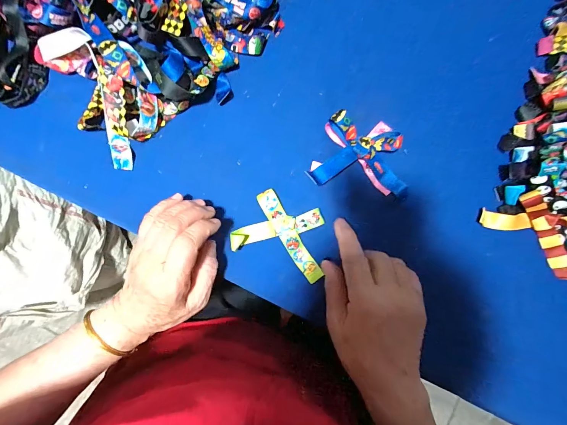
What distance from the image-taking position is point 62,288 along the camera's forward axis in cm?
79.6

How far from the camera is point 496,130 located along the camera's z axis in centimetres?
38.4

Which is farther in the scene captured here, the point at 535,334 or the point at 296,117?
the point at 535,334

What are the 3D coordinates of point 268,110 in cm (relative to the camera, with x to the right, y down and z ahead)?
(-1.8, -12.8, 36.4)

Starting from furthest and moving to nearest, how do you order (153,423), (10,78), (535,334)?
(535,334) → (10,78) → (153,423)

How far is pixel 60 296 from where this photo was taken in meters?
0.795

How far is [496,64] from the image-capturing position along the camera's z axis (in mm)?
403

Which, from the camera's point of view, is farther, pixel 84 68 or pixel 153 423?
pixel 84 68

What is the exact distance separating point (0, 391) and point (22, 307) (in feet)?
2.206

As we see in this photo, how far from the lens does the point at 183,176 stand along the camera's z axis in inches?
13.69

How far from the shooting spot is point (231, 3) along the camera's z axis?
344 mm

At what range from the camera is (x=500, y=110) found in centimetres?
38.8

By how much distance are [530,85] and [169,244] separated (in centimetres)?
49.3

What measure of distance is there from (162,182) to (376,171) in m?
0.258

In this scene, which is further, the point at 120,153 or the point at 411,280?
the point at 120,153

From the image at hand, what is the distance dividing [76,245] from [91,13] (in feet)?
2.293

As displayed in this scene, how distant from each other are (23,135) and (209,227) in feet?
0.828

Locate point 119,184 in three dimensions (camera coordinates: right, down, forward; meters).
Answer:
(-0.190, -0.033, 0.339)

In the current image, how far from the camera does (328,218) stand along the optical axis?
35.4 cm

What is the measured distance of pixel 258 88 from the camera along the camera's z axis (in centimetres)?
36.7

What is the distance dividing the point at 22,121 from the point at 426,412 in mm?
530

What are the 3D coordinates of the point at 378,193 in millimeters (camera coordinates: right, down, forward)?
(117, -23, 361)

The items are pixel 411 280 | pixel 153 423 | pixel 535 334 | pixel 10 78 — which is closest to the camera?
pixel 153 423
